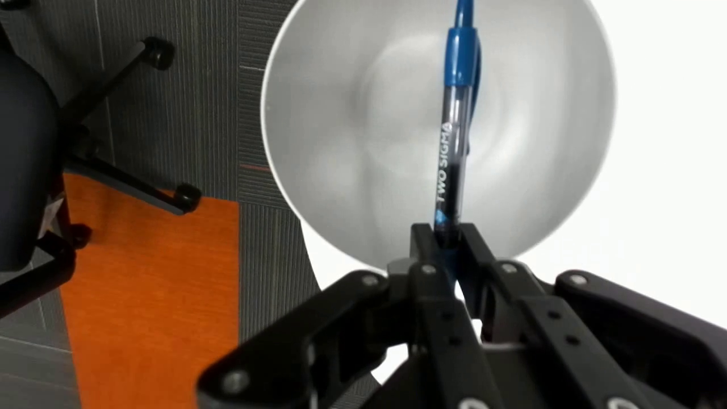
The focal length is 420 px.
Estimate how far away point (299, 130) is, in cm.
23.4
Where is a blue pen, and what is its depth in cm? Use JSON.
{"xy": [455, 131], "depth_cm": 14.8}
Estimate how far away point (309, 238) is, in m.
0.309
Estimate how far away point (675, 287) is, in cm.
28.8
